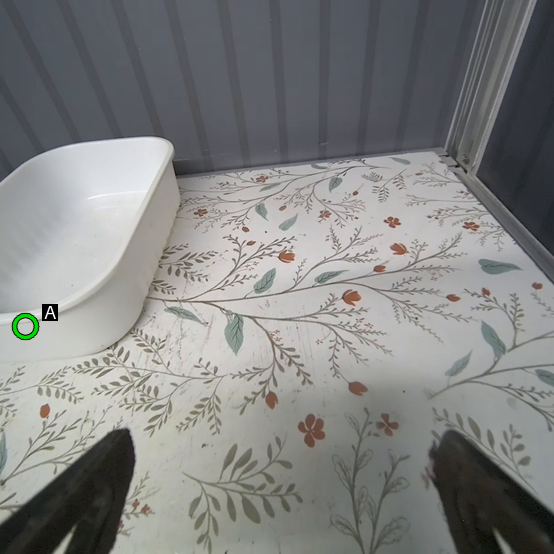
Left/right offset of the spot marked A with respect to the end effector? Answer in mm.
left: 158 mm
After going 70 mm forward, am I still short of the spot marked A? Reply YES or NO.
YES
